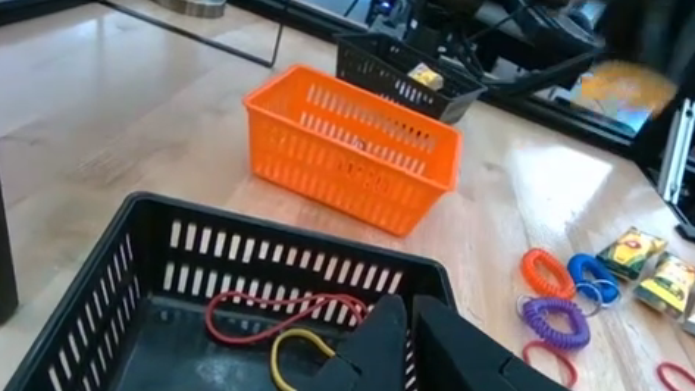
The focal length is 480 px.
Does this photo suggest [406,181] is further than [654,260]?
No

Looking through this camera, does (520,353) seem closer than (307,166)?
Yes

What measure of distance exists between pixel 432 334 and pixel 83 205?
0.26 m

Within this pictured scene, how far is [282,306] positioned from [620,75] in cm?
28.5

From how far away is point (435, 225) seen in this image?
387 mm

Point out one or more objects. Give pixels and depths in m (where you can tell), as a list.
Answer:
- black basket (109, 312): 0.193 m
- yellow band (285, 332)

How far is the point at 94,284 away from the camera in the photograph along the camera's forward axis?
0.18 meters

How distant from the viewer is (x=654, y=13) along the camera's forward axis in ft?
1.04

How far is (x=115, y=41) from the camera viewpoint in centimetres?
48.2

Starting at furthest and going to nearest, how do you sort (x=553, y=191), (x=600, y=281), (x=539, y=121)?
(x=539, y=121), (x=553, y=191), (x=600, y=281)

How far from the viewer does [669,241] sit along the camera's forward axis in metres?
0.51

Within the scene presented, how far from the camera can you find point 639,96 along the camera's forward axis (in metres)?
0.33

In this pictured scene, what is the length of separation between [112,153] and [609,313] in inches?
15.23

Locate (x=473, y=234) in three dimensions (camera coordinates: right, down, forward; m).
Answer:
(0.106, 0.033, 0.395)

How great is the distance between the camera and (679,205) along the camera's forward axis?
71.6 cm

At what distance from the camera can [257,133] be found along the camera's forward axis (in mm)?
335

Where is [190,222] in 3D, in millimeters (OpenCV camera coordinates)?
(-74, 13, 226)

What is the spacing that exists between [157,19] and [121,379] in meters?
0.46
